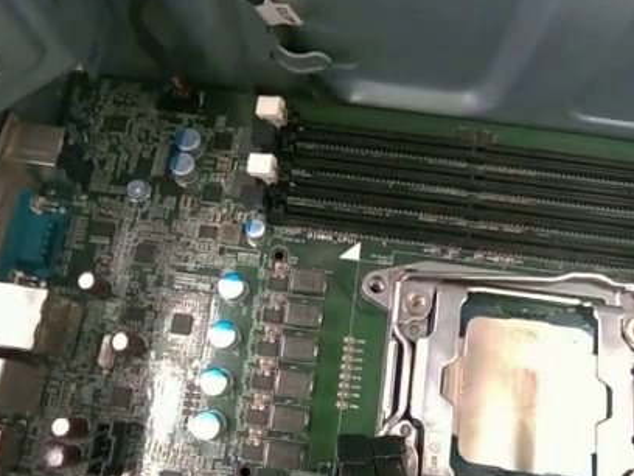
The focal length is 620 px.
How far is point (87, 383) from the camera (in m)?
0.18
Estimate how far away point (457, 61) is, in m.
0.19
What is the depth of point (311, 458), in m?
0.18
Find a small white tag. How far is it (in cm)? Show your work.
Location: (277, 13)
Edge pixels: (257, 7), (302, 23)
Size in the image = sqrt((302 - 257)^2 + (23 - 7)^2) = 48 px
True size ≈ 1.4 cm
Depth = focal length * true size / size in the image = 620 * 1.4 / 48 = 18.1 cm
